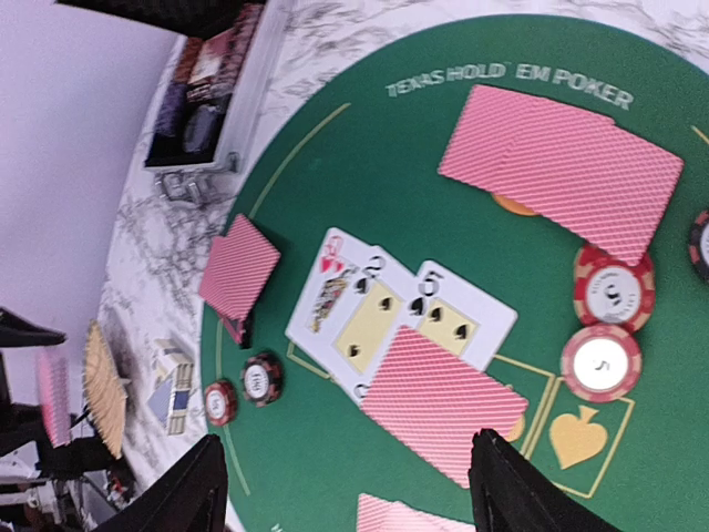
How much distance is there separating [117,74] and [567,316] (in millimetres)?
740

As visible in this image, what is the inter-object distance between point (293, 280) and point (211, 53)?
1.042 ft

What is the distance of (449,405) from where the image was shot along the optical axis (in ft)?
0.656

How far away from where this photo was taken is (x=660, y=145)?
142 mm

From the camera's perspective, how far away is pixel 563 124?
17.4 cm

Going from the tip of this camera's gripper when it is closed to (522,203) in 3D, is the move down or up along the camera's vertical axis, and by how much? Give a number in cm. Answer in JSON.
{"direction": "up", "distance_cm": 8.3}

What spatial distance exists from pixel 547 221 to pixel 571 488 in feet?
0.463

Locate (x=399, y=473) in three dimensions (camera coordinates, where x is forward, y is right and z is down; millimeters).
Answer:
(211, 33, 130)

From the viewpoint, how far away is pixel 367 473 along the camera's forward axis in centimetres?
22.5

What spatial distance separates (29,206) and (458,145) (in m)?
0.679

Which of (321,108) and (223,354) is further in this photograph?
(223,354)

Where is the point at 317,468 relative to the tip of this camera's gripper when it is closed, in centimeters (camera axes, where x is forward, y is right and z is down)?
(15.7, -2.2, 9.7)

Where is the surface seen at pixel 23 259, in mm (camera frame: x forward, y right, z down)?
(515, -576, -7)

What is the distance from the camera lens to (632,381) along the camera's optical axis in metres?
0.136

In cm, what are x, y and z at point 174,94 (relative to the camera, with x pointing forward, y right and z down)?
(42.5, -21.9, -21.6)

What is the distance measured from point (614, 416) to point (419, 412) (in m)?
0.111

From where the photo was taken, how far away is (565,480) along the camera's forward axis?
152mm

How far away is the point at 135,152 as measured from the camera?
23.13 inches

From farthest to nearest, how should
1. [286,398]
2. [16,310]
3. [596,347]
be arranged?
[16,310]
[286,398]
[596,347]

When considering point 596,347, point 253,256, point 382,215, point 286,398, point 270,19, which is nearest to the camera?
point 596,347

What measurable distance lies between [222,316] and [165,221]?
0.673 ft

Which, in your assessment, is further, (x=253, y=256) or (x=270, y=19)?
(x=270, y=19)

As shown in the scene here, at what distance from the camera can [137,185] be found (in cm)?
54.6

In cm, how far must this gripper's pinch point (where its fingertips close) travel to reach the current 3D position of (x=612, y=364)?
13.2

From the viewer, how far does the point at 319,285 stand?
0.271 m

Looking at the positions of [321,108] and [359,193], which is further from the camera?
[321,108]

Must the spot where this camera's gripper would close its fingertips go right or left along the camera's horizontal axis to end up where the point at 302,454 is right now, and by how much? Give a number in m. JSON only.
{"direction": "left", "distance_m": 0.033}
